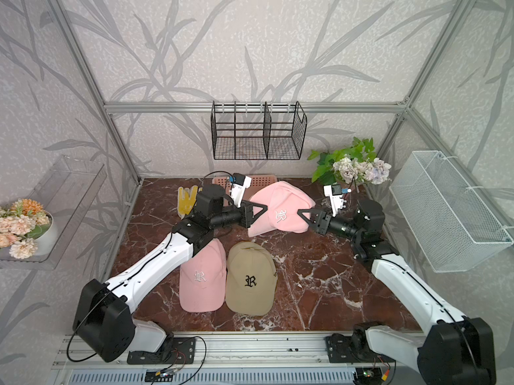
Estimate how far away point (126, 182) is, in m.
1.206
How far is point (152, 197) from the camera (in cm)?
116.5
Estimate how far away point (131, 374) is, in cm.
71.5
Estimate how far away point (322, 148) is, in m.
1.145
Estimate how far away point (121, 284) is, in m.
0.441
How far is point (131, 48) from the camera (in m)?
0.818
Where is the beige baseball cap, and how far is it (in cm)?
(251, 279), 83.1 cm
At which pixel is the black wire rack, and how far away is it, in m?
(239, 131), 1.058 m
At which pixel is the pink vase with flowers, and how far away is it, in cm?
(352, 167), 85.2 cm
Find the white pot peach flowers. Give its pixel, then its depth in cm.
(25, 227), 51.8 cm
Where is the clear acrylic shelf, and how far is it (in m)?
(69, 190), 0.758 m
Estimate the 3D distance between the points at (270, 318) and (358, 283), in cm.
35.1
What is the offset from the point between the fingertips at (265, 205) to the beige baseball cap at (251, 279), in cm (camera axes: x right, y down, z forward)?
-3.7, 25.5, 9.9
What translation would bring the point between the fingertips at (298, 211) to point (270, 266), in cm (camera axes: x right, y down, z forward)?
-7.3, 19.9, 10.8
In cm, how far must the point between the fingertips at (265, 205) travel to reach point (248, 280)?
27.9
